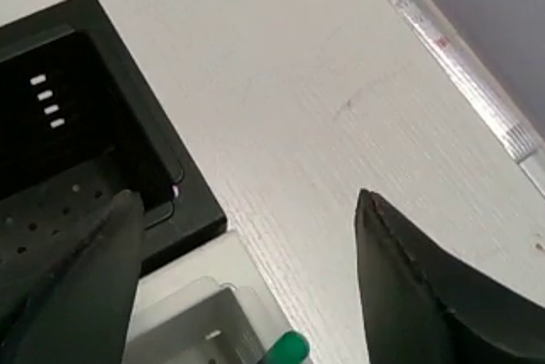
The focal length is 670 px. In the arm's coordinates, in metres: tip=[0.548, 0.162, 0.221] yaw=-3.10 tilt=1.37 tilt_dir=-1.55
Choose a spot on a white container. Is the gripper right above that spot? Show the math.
White container: at (171, 354)
Going straight down, the gripper lands at: (231, 288)
Gap right in the picture ≈ -0.018 m
Gap up in the picture ≈ -0.017 m
Picture right, in the arm's axes = (cos(yaw), sin(yaw)) = (cos(-3.10), sin(-3.10)) = (-0.999, -0.042)
Picture up, in the arm's axes = (-sin(yaw), cos(yaw)) = (0.042, -0.999)
Move = gap right × picture right + gap up × picture up = -0.018 × (-0.999, -0.042) + (-0.017) × (0.042, -0.999) = (0.017, 0.018) m
Target = tip + move = (0.548, 0.162) + (0.017, 0.018) = (0.565, 0.180) m
Length of the move = √(0.017² + 0.018²) = 0.025 m
Lined up (within 0.02 m)? 0.025 ≥ 0.02, so no
